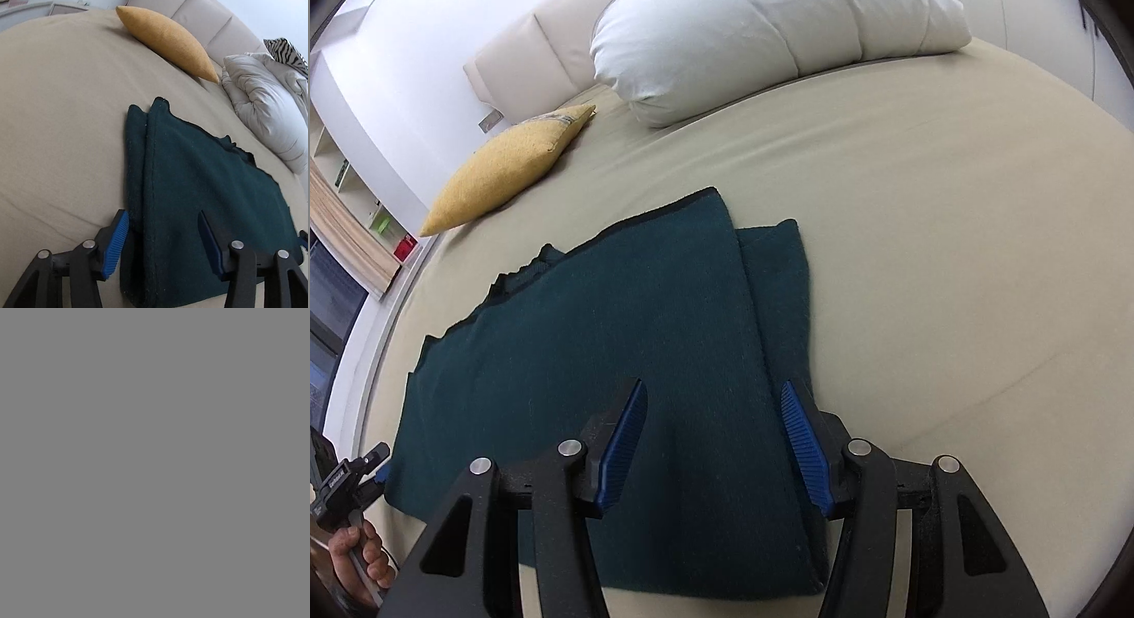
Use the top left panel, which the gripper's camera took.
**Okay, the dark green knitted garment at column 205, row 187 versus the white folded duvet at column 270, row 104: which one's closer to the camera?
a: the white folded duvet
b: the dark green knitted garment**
b

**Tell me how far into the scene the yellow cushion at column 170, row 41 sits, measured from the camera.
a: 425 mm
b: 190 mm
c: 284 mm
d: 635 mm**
a

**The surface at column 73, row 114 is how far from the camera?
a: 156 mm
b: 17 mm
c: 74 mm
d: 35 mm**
a

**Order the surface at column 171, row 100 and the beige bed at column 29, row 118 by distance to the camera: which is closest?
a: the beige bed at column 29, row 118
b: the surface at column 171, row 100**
a

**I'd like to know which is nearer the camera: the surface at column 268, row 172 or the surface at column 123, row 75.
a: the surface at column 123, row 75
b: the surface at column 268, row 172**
a

